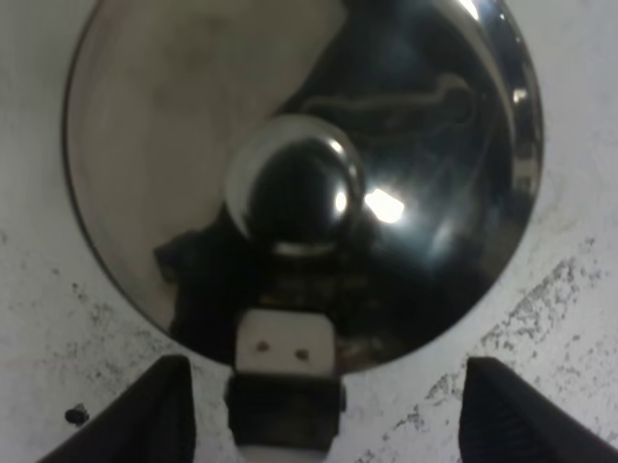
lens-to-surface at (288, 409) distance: 4 in
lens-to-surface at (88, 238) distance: 7 in
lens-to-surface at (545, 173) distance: 7 in
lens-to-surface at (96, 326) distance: 8 in
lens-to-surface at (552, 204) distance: 7 in
